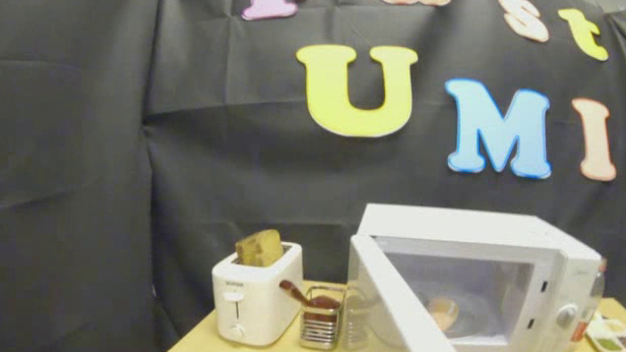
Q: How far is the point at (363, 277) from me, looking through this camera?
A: Approximately 0.367 metres
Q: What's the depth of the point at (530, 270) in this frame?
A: Approximately 0.433 metres
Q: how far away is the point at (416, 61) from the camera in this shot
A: Approximately 0.927 metres
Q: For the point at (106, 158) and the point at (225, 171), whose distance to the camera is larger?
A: The point at (225, 171)
